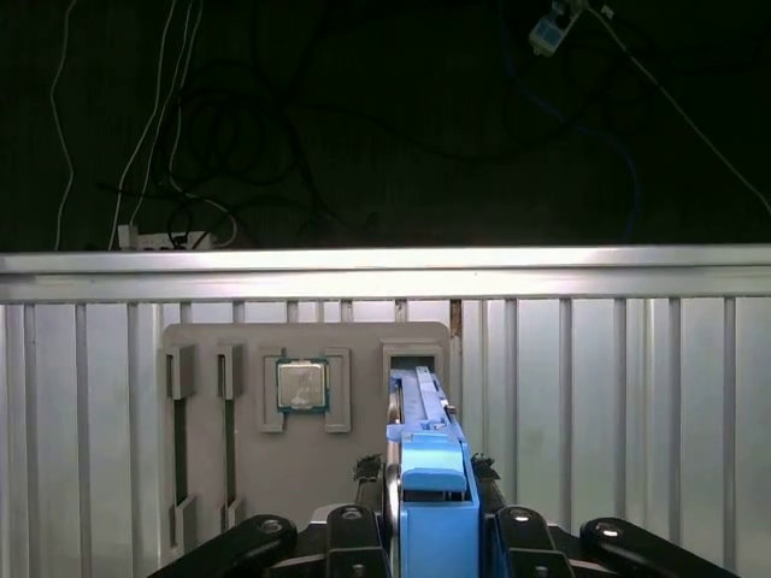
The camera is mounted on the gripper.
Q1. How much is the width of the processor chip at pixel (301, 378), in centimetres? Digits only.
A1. 3.5

